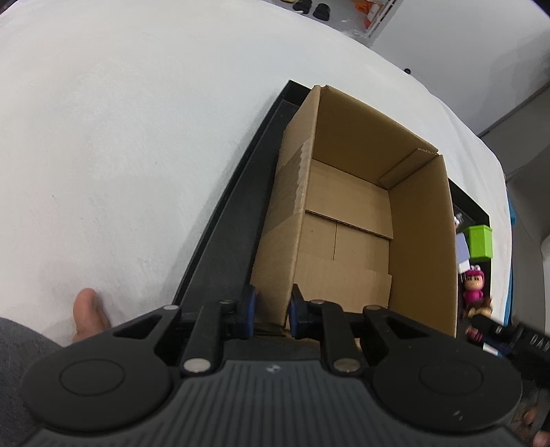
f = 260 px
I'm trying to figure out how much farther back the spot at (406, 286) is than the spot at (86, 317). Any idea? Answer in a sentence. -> Behind the spot at (86, 317), at a greater camera distance, sits the spot at (406, 286), by 6.2 centimetres.
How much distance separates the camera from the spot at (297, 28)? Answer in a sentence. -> The z-distance from the camera to the spot at (297, 28) is 36.3 centimetres.
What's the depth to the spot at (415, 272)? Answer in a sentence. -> The z-distance from the camera to the spot at (415, 272) is 20.5 centimetres.
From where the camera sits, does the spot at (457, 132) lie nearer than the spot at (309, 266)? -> nope
